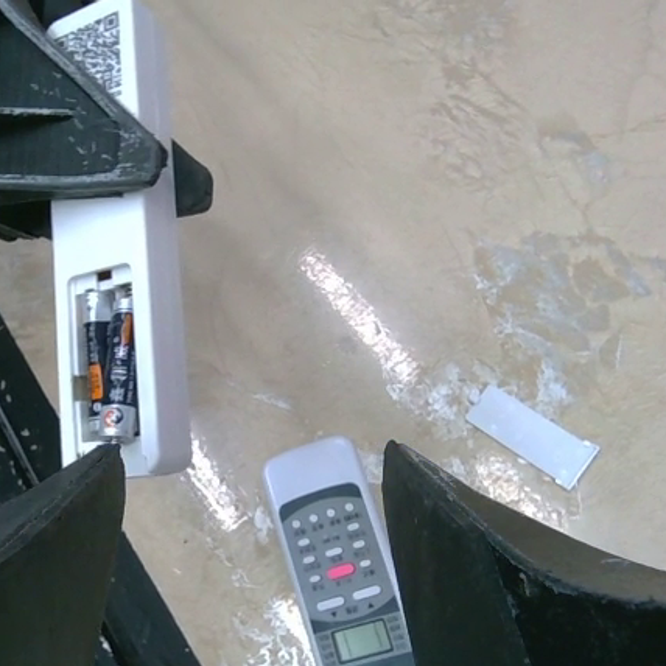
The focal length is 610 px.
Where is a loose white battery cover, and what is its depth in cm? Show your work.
Location: (534, 434)
Opposite edges: (479, 397), (584, 470)
Size in pixels = √((584 - 479)² + (470 - 397)²) = 128 px
Real size ≈ 6.2 cm
Distance = focal length · real size / size in pixels = 610 · 6.2 / 128 = 29.5 cm
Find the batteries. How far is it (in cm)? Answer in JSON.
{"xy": [108, 361], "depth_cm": 17.9}
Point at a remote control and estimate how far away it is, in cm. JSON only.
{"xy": [117, 311], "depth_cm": 18.1}
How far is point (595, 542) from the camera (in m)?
0.29
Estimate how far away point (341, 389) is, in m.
0.35
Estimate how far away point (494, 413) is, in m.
0.32
